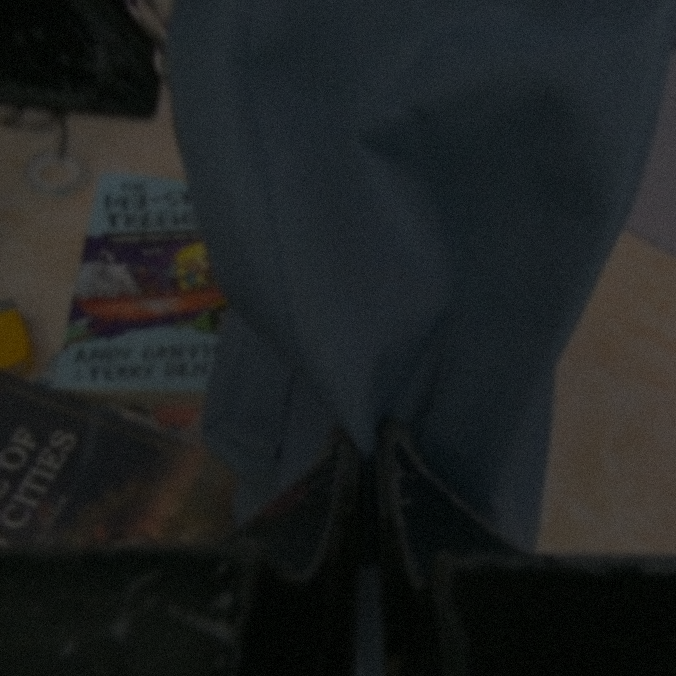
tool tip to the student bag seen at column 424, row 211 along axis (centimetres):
3
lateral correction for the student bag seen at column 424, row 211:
right
